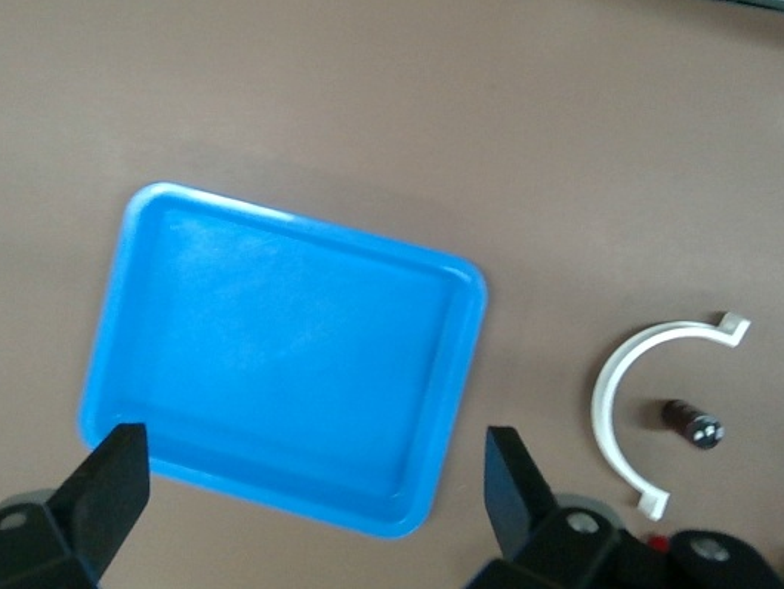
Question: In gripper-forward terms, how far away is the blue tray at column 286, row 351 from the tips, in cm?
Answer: 37.4 cm

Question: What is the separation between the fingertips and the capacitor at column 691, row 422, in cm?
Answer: 45.0 cm

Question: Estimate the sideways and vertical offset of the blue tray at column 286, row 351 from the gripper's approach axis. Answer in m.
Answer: 0.053 m to the left / 0.076 m down

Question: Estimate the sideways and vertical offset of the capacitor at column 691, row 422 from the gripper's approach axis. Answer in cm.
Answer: 30.0 cm to the right / 12.1 cm down

